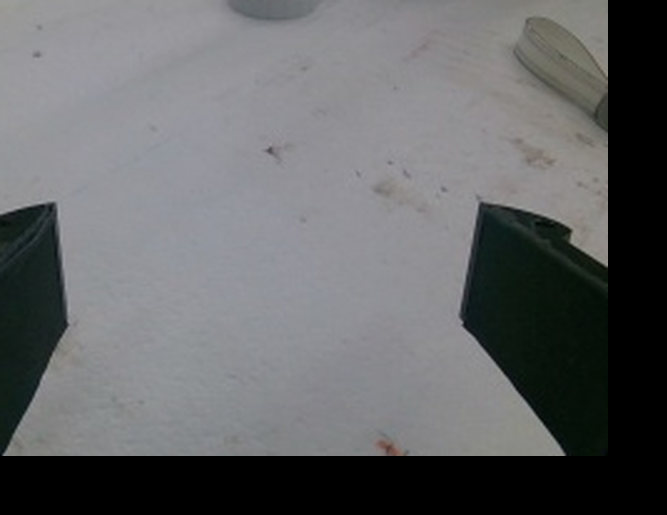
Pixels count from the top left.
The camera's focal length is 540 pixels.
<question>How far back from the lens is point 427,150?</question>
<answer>Around 25.6 centimetres</answer>
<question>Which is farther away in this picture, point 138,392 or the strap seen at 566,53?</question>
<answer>The strap seen at 566,53</answer>
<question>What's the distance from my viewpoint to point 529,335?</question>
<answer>Around 9.4 centimetres</answer>
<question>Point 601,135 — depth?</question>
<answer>Around 27.7 centimetres</answer>
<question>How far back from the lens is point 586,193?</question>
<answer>Around 24.6 centimetres</answer>
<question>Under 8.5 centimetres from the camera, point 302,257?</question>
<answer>No</answer>
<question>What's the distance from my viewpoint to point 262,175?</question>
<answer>Around 23.3 centimetres</answer>
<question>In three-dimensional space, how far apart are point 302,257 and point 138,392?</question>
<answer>Around 7.7 centimetres</answer>
